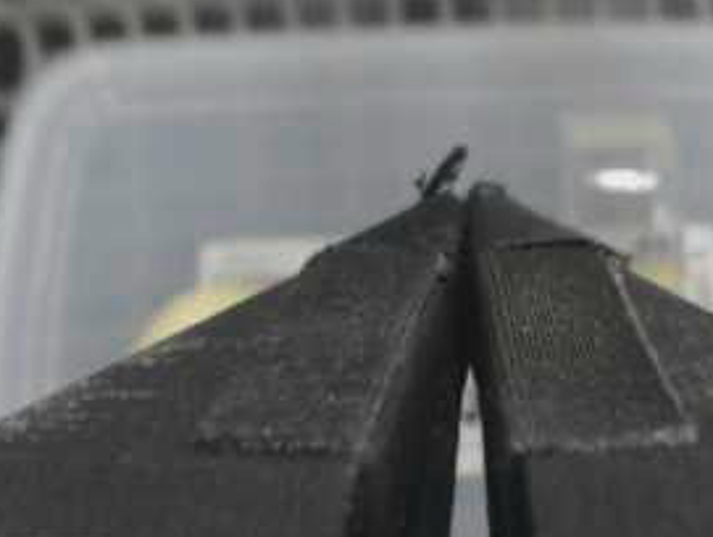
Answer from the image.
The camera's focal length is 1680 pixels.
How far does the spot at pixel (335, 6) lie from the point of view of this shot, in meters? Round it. 0.48 meters
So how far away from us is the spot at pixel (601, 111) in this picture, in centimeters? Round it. 38 centimeters
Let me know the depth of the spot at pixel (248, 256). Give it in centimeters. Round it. 37 centimeters
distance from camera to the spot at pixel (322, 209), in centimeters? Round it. 38 centimeters
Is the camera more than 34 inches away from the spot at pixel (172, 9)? no
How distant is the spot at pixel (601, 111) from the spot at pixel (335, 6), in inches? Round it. 5 inches
